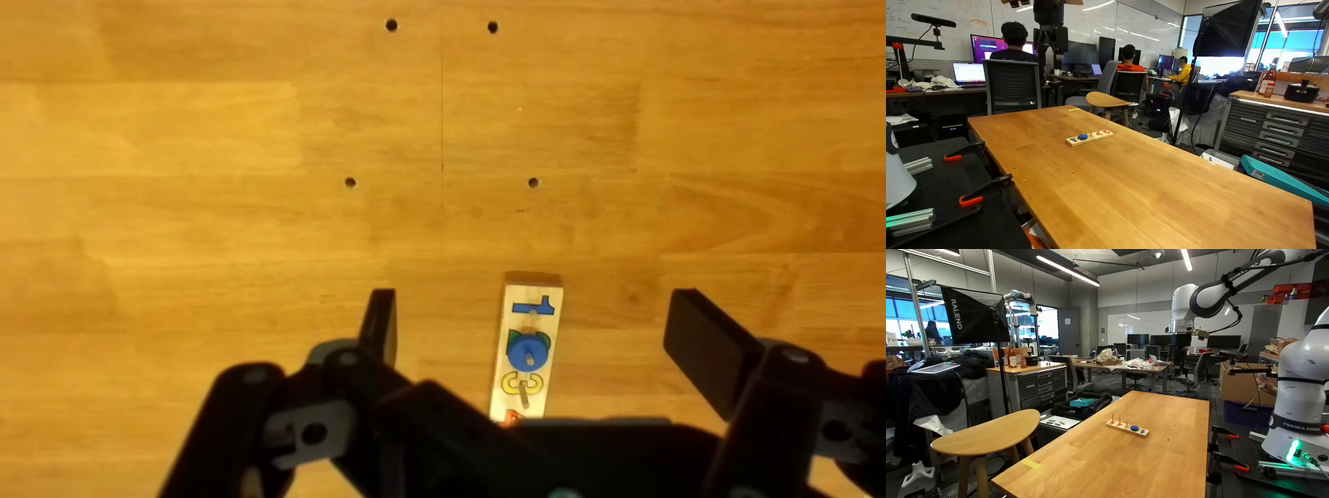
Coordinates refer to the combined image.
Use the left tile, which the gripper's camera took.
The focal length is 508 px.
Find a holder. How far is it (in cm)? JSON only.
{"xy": [510, 321], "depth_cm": 47.5}
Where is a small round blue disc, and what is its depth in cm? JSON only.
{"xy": [528, 352], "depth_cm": 47.4}
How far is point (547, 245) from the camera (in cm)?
45.9
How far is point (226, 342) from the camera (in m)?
0.493
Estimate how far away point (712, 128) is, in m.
0.425
